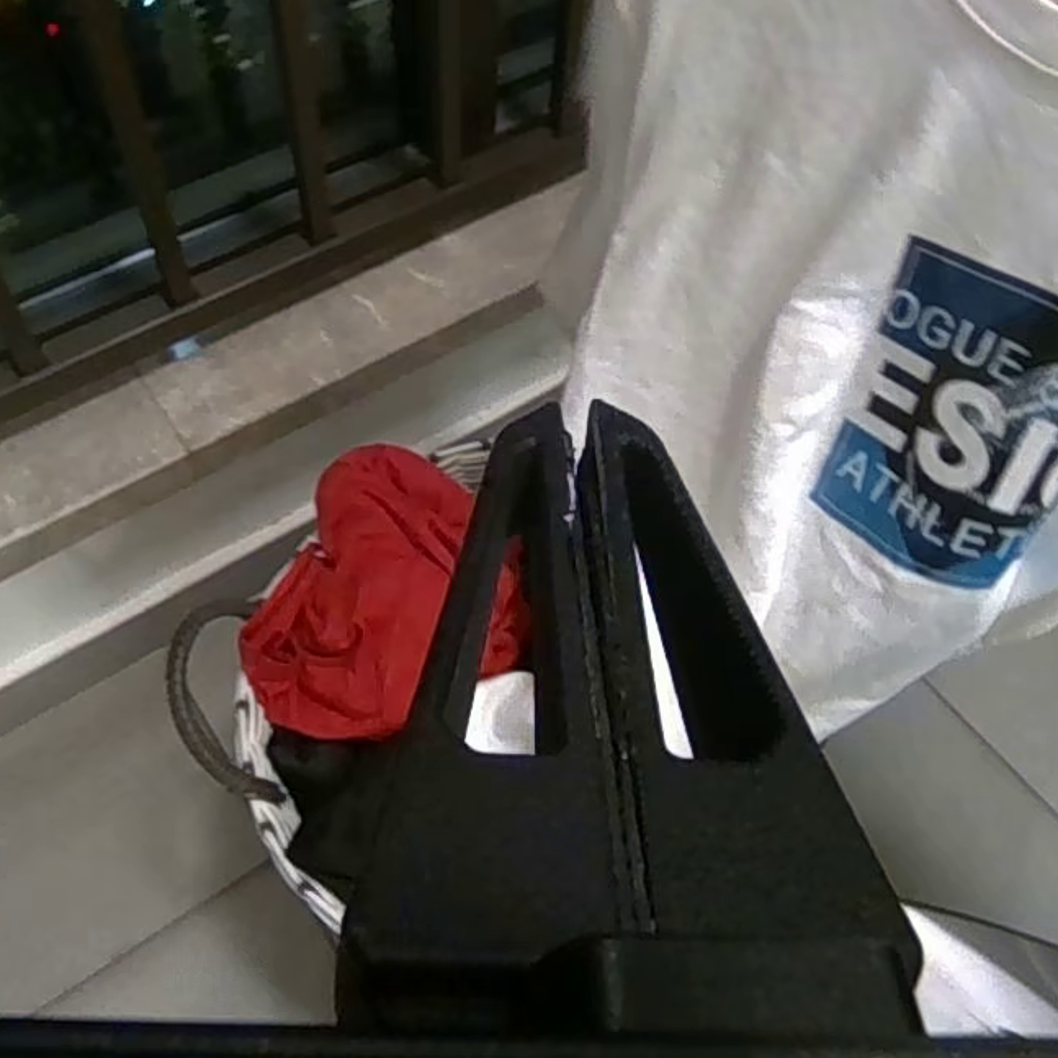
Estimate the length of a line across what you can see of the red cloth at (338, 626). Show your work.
Actual size ≈ 19.8 cm
Edge pixels: (305, 733), (395, 447)
Size in the image = √((395 − 305)² + (733 − 447)²) = 300 px
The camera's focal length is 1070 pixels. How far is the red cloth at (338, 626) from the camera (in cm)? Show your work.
Depth = focal length × actual size / size in the image = 1070 × 19.8 / 300 = 70.6 cm
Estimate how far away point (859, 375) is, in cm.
52.7
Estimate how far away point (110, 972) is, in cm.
100.8
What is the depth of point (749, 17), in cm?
46.6
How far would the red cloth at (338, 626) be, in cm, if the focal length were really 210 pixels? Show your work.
Depth = focal length × actual size / size in the image = 210 × 19.8 / 300 = 13.9 cm
